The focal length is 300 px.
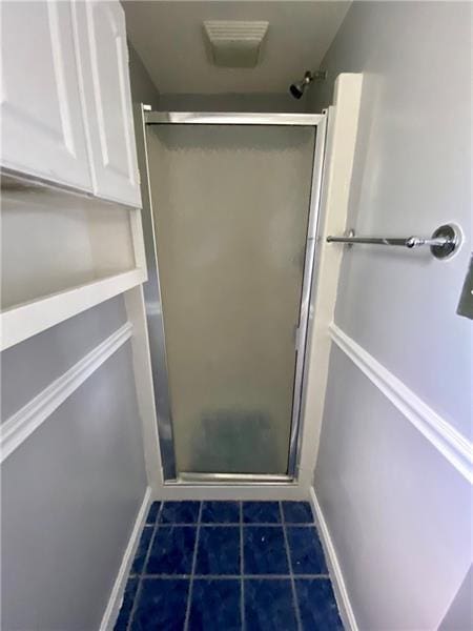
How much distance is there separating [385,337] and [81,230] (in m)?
1.09

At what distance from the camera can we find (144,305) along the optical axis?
1.40 metres

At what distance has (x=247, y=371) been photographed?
1593mm

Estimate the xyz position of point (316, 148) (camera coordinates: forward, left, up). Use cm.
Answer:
(127, -34, 71)

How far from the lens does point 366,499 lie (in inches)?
40.5

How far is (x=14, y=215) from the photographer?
74 centimetres

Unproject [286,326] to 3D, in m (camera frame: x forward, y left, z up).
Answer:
(1.52, -0.26, -0.06)

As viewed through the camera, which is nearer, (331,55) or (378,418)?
(378,418)

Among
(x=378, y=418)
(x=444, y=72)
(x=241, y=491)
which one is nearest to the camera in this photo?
(x=444, y=72)

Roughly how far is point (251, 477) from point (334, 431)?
2.21 feet

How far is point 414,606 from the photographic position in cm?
76

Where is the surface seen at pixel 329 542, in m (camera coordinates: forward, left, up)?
(1.38, -0.43, -1.05)

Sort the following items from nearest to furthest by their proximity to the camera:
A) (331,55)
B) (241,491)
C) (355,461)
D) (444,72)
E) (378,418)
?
(444,72) → (378,418) → (355,461) → (331,55) → (241,491)

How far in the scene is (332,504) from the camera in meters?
1.37

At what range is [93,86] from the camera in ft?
2.52

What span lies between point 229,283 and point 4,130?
1.07 meters

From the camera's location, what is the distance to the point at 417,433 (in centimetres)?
74

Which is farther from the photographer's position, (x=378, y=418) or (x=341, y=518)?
(x=341, y=518)

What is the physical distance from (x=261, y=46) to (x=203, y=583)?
252 cm

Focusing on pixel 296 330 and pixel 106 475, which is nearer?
pixel 106 475

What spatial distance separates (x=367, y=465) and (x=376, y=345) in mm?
423

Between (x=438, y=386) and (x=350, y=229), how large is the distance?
71 cm

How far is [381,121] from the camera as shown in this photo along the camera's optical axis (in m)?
0.95
